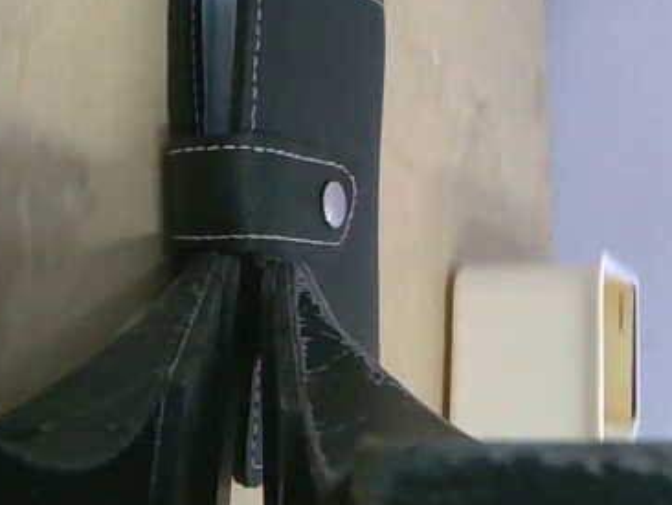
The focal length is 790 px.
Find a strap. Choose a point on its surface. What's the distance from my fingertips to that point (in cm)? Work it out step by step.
Where the fingertips would meet: pixel (251, 272), depth ≈ 14.8 cm
Strap: pixel (256, 191), depth ≈ 15.0 cm
Ahead = object depth - fingertip depth = 15.0 - 14.8 = 0.2 cm
Right of the fingertips ≈ 0.1 cm
Down from the fingertips ≈ -1.5 cm
Straight-line distance = sqrt(ahead^2 + right^2 + down^2) = sqrt(0.2^2 + 0.1^2 + (-1.5)^2) = 1.5 cm
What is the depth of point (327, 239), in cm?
16.5
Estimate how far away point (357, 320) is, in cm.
18.2
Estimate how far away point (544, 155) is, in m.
0.567
